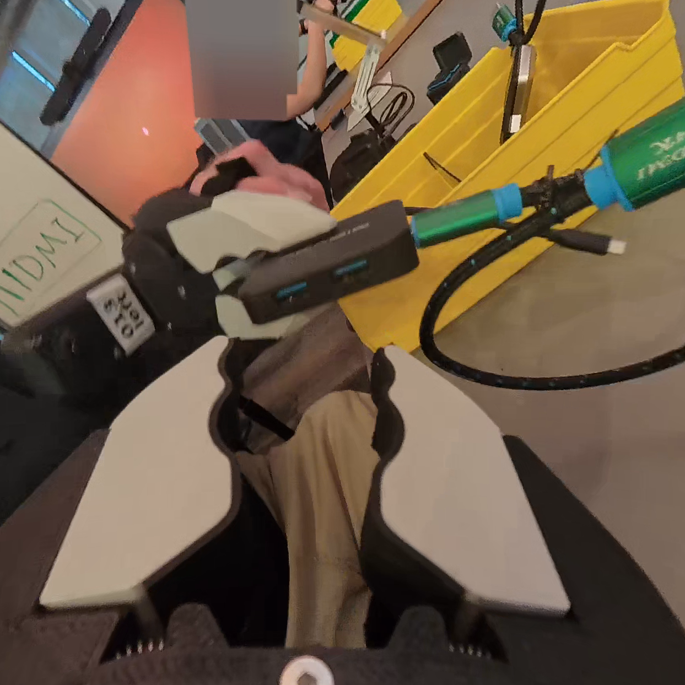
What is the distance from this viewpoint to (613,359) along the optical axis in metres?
0.289

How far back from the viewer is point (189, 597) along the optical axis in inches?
2.43

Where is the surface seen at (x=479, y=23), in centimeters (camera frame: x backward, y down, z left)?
(-106.3, -68.1, -28.6)

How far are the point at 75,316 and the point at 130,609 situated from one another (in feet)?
0.666

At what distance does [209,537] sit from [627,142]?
125 millimetres

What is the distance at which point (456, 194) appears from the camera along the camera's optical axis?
1.145ft

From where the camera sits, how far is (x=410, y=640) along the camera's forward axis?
0.179ft

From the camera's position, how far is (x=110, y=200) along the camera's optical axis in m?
3.625

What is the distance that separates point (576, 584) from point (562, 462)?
0.226 metres

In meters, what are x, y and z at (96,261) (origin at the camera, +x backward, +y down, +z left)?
(-0.703, -0.127, 0.405)

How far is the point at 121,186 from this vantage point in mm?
3575

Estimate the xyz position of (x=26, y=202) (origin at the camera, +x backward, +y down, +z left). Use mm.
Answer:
(-647, -206, 477)

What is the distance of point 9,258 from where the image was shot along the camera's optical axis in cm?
62.9

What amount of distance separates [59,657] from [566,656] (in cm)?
6.3

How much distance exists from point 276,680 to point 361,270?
127 millimetres

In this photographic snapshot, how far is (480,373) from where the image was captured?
21.6cm

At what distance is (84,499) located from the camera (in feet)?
0.228
